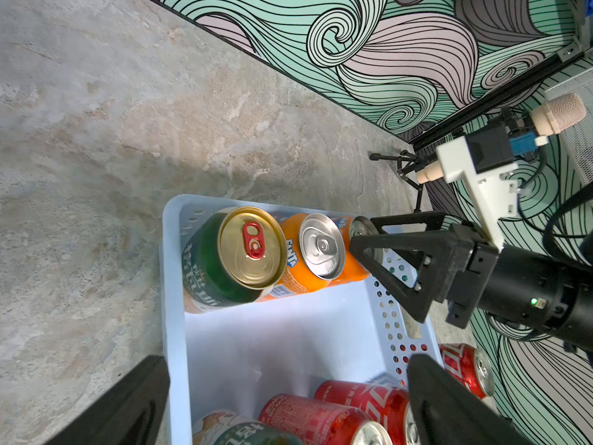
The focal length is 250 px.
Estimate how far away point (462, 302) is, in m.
0.200
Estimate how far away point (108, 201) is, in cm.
22.9
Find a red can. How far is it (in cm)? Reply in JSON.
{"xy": [325, 423], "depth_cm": 19.0}
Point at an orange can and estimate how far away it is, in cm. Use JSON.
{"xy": [315, 241], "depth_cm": 21.0}
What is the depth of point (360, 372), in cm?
35.5
